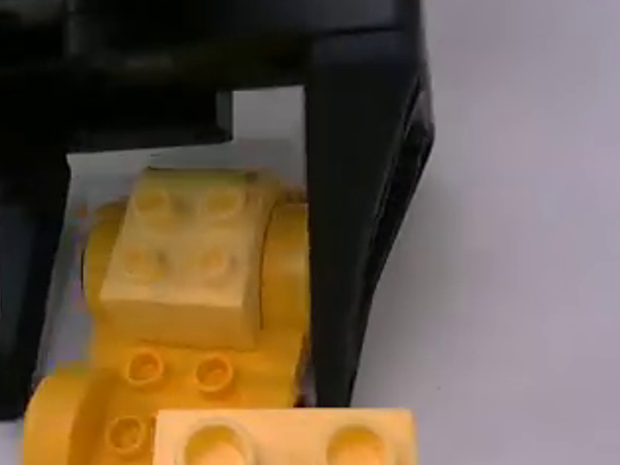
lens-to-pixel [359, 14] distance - 6 in
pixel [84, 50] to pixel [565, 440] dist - 5 in
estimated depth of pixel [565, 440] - 7 in
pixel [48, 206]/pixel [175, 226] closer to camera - pixel [175, 226]
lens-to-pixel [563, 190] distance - 9 in
